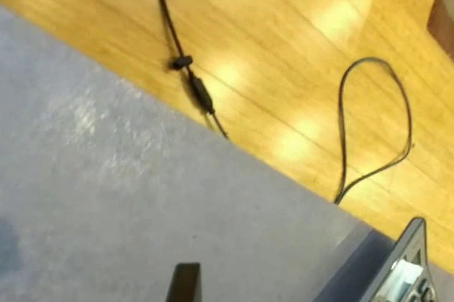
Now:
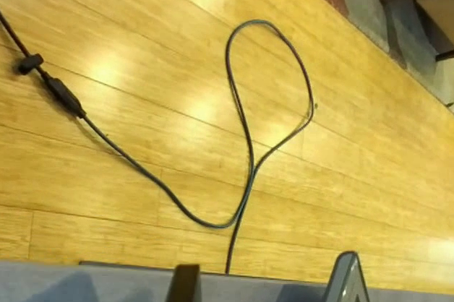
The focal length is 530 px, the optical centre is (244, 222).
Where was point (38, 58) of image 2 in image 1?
[189, 59]
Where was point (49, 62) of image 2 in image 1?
[196, 64]
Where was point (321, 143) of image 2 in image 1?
[410, 181]
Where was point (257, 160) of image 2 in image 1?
[347, 182]
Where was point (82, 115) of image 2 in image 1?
[211, 112]
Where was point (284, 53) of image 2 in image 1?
[393, 92]
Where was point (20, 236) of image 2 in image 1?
hidden
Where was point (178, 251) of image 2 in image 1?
hidden
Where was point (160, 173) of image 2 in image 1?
hidden
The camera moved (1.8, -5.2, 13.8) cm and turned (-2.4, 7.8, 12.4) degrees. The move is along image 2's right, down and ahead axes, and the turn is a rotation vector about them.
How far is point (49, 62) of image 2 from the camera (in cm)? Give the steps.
Same point in image 1: (196, 64)
Lens distortion: small
With the camera's turn undone = (196, 64) rotated by (2.4, -7.8, -12.4) degrees = (84, 58)
Parallax in x = 84 - 49 = 35 px
Pixels from centre = 84 - 244 = -160 px
Depth = (focal length × move right - pixels from centre × move ahead) / parallax = (530 × 1.8 - (-160) × 13.8) / 35 = (954 - (-2208)) / 35 = 3162 / 35 = 90.3 cm
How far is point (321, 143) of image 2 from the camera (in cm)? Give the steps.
Same point in image 1: (410, 181)
Lens distortion: small
With the camera's turn undone = (410, 181) rotated by (2.4, -7.8, -12.4) degrees = (320, 134)
Parallax in y = 134 - 143 = -9 px, too small to triangulate
Depth by eye ≈ 157.1 cm
